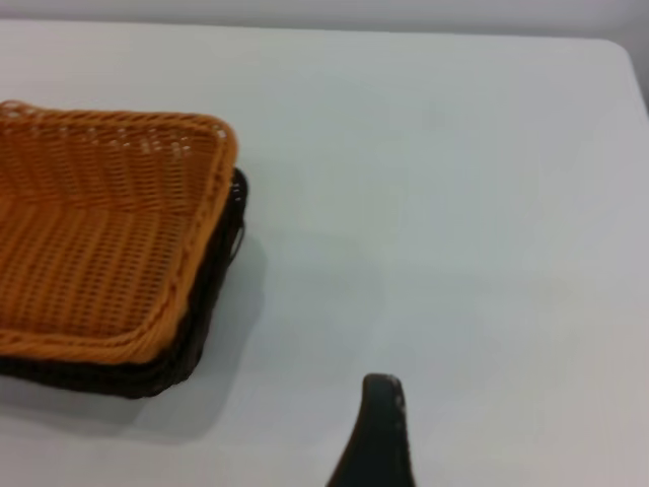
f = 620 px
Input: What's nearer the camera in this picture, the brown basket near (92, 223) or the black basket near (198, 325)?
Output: the black basket
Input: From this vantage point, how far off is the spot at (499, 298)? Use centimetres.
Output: 54.3 centimetres
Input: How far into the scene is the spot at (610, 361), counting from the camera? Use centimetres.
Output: 50.6 centimetres
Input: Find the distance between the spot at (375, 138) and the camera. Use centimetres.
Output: 65.7 centimetres
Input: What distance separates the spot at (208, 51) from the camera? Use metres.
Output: 0.753 metres
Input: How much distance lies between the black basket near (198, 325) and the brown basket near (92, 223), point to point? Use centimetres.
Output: 16.5 centimetres
